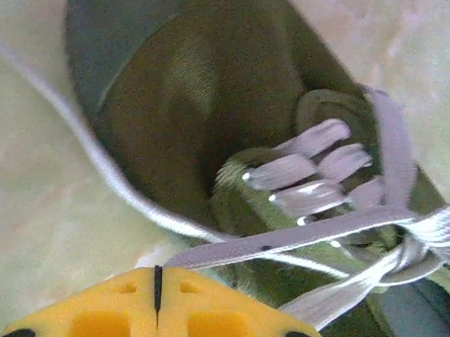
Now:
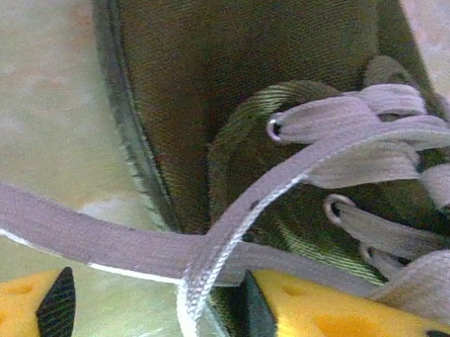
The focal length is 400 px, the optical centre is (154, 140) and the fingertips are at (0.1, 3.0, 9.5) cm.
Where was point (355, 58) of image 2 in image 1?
[287, 101]
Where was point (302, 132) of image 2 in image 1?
[267, 182]
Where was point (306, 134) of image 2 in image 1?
[271, 183]
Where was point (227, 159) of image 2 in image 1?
[226, 210]
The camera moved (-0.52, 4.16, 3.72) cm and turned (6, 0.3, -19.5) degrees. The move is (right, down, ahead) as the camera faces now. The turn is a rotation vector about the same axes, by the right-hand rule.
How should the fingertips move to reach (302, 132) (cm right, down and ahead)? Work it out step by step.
In image 1: (267, 182)
Lens distortion: small
Without the rotation = (267, 182) rotated by (-6, -0.3, 19.5) degrees = (239, 260)
Shift in y = 260 - 132 = 128 px
Pixels from centre = 260 - 140 = 120 px
Depth = (focal length * move down - pixels from centre * move ahead) / shift = (400 * 4.16 - 120 * 3.72) / 128 = (1664 - 446.4) / 128 = 1217.6 / 128 = 9.5 cm
Right of the camera = (x - centre x) * depth / focal length = (302 - 154) * 9.5 / 400 = 3.5 cm
Down from the camera = (y - centre y) * depth / focal length = (132 - 140) * 9.5 / 400 = -0.2 cm
From the fingertips = (right, down, depth) - fingertips = (3.5, -0.2, 9.5) - (0.1, 3.0, 9.5) = (3.4, -3.2, 0.0) cm
Is that point where the fingertips would close? no
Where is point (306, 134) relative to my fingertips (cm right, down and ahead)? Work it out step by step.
In image 1: (271, 183)
Lens distortion: small
Without the rotation = (271, 183) rotated by (-6, -0.3, 19.5) degrees = (243, 262)
Shift in y = 262 - 134 = 128 px
Pixels from centre = 262 - 140 = 122 px
Depth = (focal length * move down - pixels from centre * move ahead) / shift = (400 * 4.16 - 122 * 3.72) / 128 = (1664 - 453.84) / 128 = 1210.16 / 128 = 9.5 cm
Right of the camera = (x - centre x) * depth / focal length = (306 - 154) * 9.5 / 400 = 3.6 cm
Down from the camera = (y - centre y) * depth / focal length = (134 - 140) * 9.5 / 400 = -0.1 cm
From the fingertips = (right, down, depth) - fingertips = (3.6, -0.1, 9.5) - (0.1, 3.0, 9.5) = (3.5, -3.1, 0.0) cm
Is that point where the fingertips would close? no
